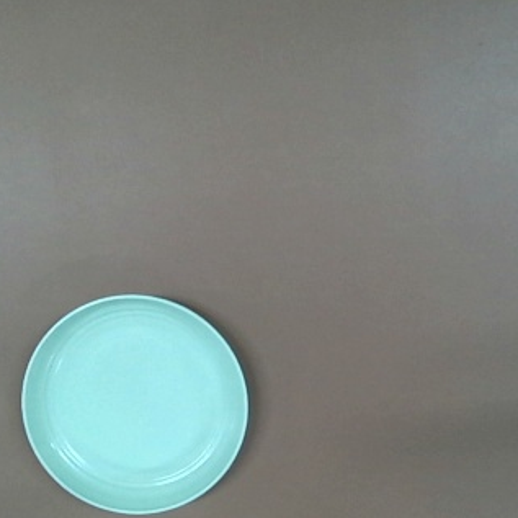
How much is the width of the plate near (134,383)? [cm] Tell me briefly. Edge to edge, the plate near (134,383) spans 20.0 centimeters.
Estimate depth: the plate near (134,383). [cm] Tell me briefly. The plate near (134,383) is at a depth of 57.2 centimeters.
